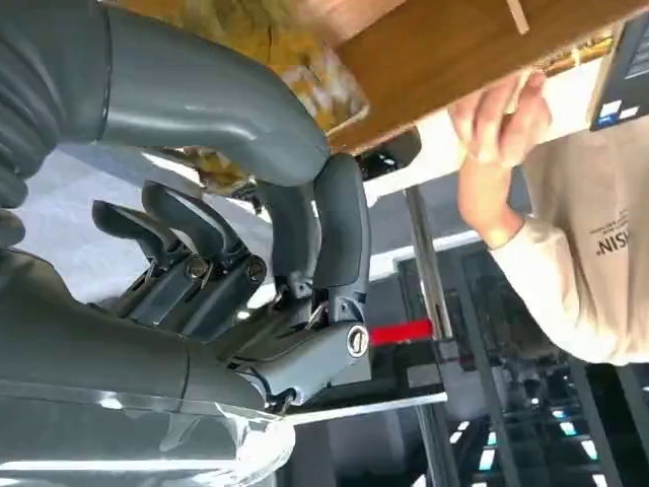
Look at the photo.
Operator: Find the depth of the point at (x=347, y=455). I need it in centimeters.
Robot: 336.8 centimeters
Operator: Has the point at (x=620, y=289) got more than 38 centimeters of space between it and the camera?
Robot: yes
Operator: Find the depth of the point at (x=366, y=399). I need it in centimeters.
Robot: 96.6 centimeters
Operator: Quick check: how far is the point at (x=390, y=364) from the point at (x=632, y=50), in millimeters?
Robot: 837 millimeters
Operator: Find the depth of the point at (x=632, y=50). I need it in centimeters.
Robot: 37.1 centimeters
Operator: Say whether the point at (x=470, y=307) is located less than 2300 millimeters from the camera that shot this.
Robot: no
